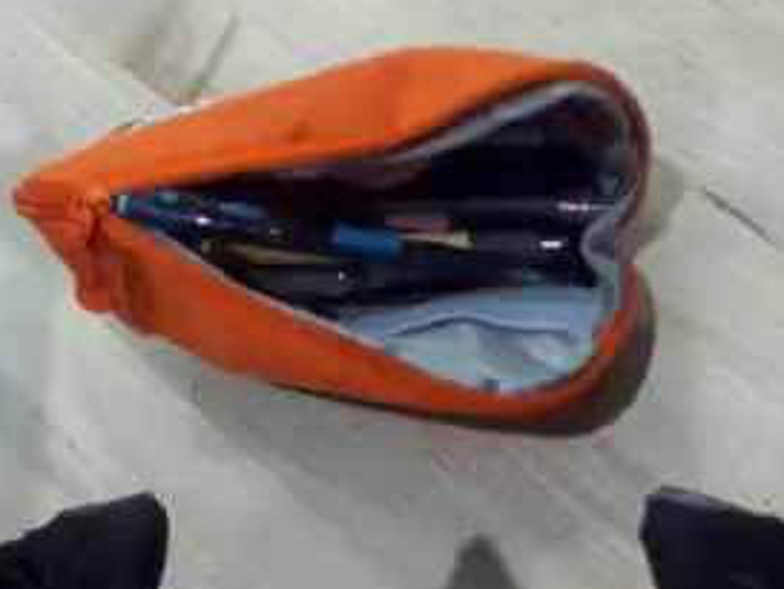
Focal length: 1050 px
Looking at the picture, what's the actual width of the bag at pixel (x=348, y=228)? Measure in metres. Use a full sentence. The real-world width of the bag at pixel (x=348, y=228) is close to 0.105 m.
What is the real-world size of the bag at pixel (x=348, y=228) at its longest? Measure in metres. Use a full sentence. The true length of the bag at pixel (x=348, y=228), not its pixel size, is 0.207 m.
Tell me the distance from the viewpoint to the bag at pixel (x=348, y=228). Measure in metres. Use a full sentence. The bag at pixel (x=348, y=228) lies at roughly 0.359 m from the camera.
